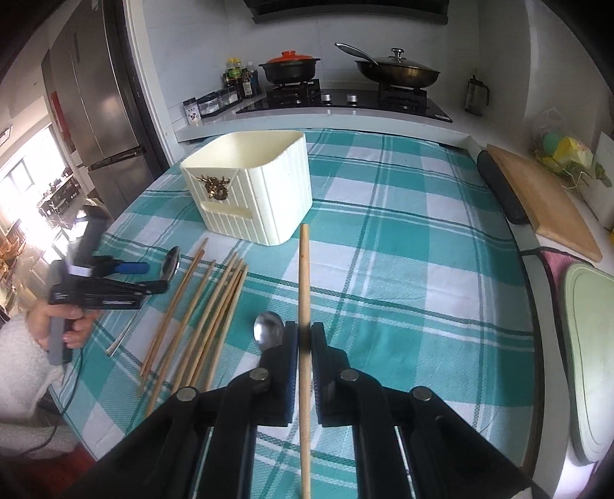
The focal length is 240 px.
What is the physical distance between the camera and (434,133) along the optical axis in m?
0.502

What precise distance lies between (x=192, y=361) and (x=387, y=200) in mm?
374

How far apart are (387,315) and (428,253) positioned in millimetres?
116

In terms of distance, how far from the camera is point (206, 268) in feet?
1.049

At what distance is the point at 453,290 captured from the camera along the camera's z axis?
0.250m

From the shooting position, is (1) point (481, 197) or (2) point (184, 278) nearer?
(2) point (184, 278)

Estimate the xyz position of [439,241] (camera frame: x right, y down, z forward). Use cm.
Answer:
(20.0, -3.4, 30.1)

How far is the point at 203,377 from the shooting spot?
219mm

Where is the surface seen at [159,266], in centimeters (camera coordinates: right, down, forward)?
(-23.4, 0.2, 33.6)

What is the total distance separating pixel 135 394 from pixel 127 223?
1.331 feet

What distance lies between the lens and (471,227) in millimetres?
312

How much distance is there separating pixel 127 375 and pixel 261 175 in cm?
30.3

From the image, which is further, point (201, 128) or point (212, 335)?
point (201, 128)

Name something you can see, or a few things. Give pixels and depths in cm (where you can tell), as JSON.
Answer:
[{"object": "wooden cutting board", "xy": [549, 200]}, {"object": "pale green board", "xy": [591, 365]}, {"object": "spoon", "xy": [269, 330], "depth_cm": 23.2}, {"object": "loose chopsticks", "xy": [207, 307], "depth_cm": 27.1}, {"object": "holder", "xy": [250, 184], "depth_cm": 25.2}]

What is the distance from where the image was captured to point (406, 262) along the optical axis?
286 mm

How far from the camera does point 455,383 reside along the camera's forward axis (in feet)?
0.593

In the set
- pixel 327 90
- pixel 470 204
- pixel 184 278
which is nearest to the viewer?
pixel 184 278

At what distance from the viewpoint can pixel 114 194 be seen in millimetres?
1095
